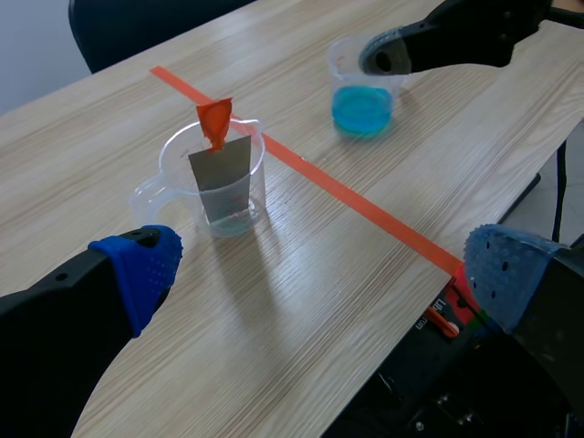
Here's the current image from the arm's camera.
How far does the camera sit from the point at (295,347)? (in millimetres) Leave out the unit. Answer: 298
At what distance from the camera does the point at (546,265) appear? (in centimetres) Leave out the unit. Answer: 7.9
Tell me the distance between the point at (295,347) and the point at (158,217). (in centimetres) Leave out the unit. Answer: 20.5
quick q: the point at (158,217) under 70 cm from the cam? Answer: Yes.
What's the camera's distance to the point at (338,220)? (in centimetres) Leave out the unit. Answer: 37.2
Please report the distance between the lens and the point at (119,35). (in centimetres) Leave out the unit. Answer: 63.4
